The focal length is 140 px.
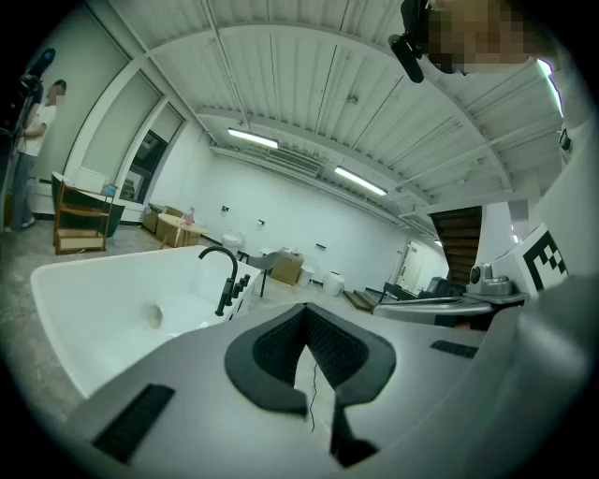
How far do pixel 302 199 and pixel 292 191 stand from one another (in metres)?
0.361

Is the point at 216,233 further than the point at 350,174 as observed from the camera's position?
Yes

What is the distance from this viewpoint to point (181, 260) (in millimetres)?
1009

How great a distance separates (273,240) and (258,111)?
9.479ft

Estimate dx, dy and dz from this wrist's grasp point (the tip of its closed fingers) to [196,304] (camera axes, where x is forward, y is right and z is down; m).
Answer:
(0.926, -0.954, 0.547)

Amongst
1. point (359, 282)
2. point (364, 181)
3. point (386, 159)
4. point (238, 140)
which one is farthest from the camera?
point (359, 282)

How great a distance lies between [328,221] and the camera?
3765 mm

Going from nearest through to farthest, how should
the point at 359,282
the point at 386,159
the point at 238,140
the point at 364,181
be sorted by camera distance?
the point at 386,159, the point at 364,181, the point at 238,140, the point at 359,282

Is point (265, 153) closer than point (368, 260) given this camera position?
Yes

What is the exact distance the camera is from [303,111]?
1749 mm

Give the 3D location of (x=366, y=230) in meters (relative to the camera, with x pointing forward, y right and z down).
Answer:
(3.848, 1.887, -0.221)

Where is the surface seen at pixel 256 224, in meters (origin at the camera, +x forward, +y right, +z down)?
(3.635, -1.162, -0.352)

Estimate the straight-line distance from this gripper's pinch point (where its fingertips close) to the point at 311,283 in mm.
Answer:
3712

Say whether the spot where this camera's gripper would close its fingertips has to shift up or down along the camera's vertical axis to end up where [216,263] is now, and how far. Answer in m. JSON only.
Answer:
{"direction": "down", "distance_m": 0.207}

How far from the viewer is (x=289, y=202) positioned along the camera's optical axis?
369.1cm

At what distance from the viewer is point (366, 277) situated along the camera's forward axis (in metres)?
3.873

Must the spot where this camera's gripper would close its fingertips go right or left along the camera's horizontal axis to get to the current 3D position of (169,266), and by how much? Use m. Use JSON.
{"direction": "left", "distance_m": 1.042}

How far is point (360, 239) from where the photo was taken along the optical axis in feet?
12.595

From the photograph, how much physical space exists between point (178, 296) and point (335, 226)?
356.7 centimetres

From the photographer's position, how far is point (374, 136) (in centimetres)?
170.6

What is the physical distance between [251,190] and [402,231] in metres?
4.762

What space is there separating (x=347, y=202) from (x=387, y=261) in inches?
86.94

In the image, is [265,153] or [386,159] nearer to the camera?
[386,159]

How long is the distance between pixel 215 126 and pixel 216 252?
3.334 meters

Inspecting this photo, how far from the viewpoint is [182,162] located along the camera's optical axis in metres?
2.442

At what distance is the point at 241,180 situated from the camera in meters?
3.583

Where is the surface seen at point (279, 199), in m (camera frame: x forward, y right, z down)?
(3.671, -0.572, -1.031)
